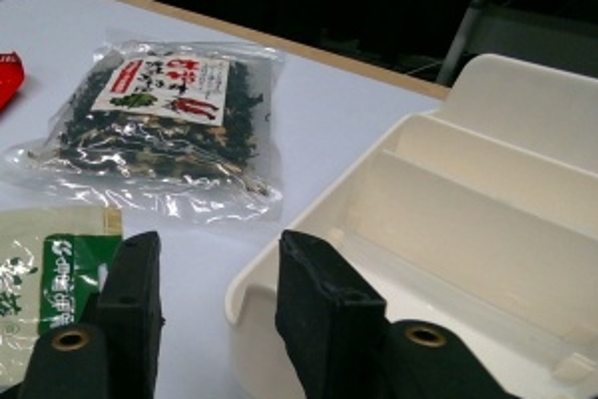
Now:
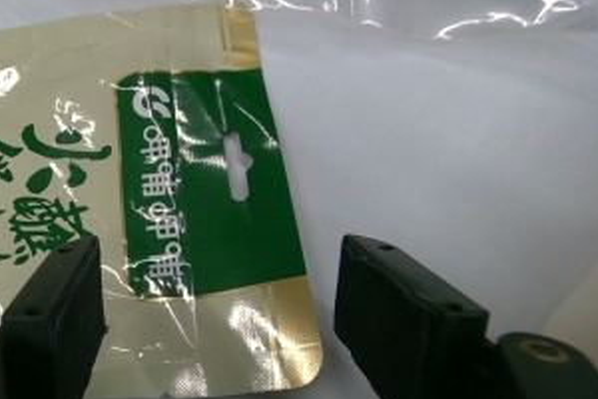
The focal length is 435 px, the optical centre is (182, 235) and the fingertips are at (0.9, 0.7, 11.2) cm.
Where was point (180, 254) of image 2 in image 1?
[69, 318]
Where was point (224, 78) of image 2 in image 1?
[102, 239]
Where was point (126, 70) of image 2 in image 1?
[50, 233]
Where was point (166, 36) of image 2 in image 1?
[74, 219]
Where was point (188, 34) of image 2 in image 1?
[85, 219]
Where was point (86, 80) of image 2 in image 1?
[28, 237]
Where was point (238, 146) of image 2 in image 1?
[105, 269]
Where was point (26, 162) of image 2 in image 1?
out of view
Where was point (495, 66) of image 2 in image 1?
[232, 236]
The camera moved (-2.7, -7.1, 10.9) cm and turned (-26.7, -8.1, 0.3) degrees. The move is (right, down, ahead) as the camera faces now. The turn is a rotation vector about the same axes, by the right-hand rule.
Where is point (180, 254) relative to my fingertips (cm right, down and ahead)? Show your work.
Match in image 1: (69, 318)
Lens distortion: small
Without the rotation = (69, 318) rotated by (26.7, 8.1, -0.3) degrees = (132, 112)
Shift in y = 112 - 254 = -142 px
Pixels from centre = 112 - 235 = -123 px
Depth = (focal length · move down - pixels from centre · move ahead) / shift = (435 · (-7.1) - (-123) · 10.9) / (-142) = (-3088.5 - (-1340.7)) / (-142) = -1747.8 / (-142) = 12.3 cm
Right of the camera = (x - centre x) · depth / focal length = (180 - 182) · 12.3 / 435 = -0.1 cm
Down from the camera = (y - centre y) · depth / focal length = (254 - 235) · 12.3 / 435 = 0.5 cm
Offset = (right, down, depth) - fingertips = (-0.1, 0.5, 12.3) - (0.9, 0.7, 11.2) = (-1.0, -0.2, 1.1) cm
Between the fingers? maybe
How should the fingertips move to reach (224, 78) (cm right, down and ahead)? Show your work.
Match in image 1: (102, 239)
Lens distortion: small
Without the rotation = (102, 239) rotated by (26.7, 8.1, -0.3) degrees = (160, 23)
Shift in x = 160 - 224 = -64 px
Pixels from centre = 160 - 182 = -22 px
Depth = (focal length · move right - pixels from centre · move ahead) / shift = (435 · (-2.7) - (-22) · 10.9) / (-64) = (-1174.5 - (-239.8)) / (-64) = -934.7 / (-64) = 14.6 cm
Right of the camera = (x - centre x) · depth / focal length = (224 - 182) · 14.6 / 435 = 1.4 cm
Down from the camera = (y - centre y) · depth / focal length = (78 - 235) · 14.6 / 435 = -5.3 cm
Offset = (right, down, depth) - fingertips = (1.4, -5.3, 14.6) - (0.9, 0.7, 11.2) = (0.5, -6.0, 3.4) cm
Between the fingers? no
